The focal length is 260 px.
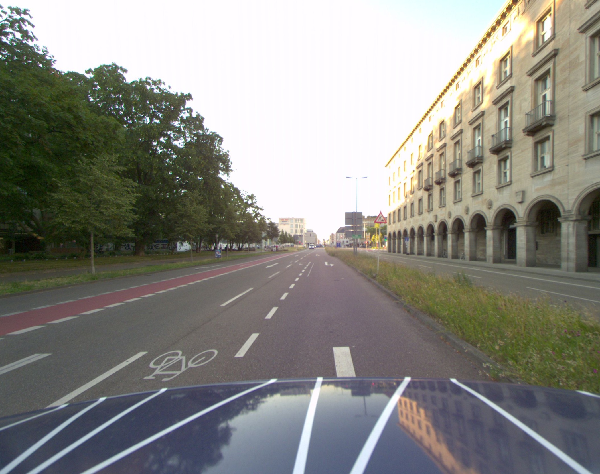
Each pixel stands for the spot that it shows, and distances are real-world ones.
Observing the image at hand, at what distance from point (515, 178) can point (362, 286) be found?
1765cm

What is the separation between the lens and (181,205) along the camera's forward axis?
26.5 m

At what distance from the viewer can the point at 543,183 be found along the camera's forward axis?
1612 cm

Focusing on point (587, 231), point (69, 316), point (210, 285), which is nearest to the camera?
point (69, 316)

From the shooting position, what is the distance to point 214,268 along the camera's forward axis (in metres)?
21.5

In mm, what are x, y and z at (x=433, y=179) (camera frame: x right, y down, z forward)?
(17845, -7535, 33504)

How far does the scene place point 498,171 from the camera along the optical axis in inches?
807

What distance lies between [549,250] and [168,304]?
2642cm

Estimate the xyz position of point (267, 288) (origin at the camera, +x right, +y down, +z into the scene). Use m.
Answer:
(-1.21, 2.06, 10.25)

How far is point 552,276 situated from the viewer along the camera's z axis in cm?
1344

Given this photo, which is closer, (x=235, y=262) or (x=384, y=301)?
(x=384, y=301)

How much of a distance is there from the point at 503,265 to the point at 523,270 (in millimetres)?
3507

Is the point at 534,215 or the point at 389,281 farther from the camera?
the point at 534,215

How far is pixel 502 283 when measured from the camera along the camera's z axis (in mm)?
11225

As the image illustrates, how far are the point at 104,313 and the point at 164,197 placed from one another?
19.4 meters

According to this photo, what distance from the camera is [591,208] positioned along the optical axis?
1619cm

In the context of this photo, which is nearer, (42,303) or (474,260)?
(42,303)

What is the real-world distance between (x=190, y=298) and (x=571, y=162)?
21.3 meters

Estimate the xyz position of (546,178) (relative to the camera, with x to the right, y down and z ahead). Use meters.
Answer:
(16.19, -3.80, 15.92)

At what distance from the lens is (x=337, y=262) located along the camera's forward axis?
22.9 meters

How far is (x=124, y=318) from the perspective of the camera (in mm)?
6695

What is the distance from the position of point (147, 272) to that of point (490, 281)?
19810 mm

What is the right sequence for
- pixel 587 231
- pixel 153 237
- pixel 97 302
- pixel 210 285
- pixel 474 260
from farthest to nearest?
pixel 153 237 → pixel 474 260 → pixel 587 231 → pixel 210 285 → pixel 97 302
